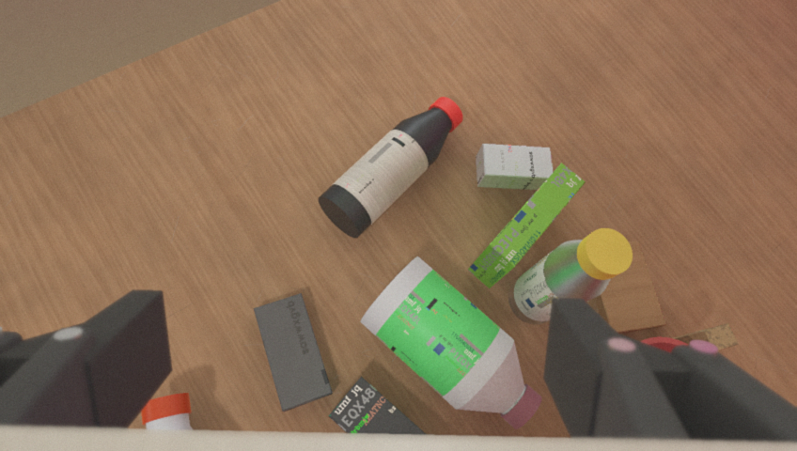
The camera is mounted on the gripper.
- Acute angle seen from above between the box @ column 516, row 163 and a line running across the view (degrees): 0
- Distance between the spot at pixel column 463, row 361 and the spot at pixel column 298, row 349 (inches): 5
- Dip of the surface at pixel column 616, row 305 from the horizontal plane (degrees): 0
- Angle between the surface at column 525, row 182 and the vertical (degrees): 0
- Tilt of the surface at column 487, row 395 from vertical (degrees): 41
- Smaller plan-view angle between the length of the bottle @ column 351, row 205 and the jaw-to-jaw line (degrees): 50
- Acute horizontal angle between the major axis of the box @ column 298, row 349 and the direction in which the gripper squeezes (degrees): 69
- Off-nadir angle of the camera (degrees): 22
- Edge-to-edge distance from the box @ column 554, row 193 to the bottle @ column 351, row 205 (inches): 3
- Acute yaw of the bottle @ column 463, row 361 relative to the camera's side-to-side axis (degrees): 41
